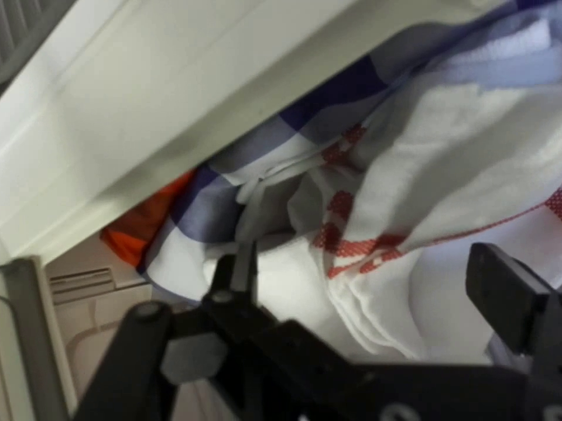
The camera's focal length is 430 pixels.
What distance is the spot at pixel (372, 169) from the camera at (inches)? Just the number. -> 4.5
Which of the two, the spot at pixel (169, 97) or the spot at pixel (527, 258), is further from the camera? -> spot at pixel (527, 258)
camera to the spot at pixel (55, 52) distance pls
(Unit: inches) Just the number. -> 5.9
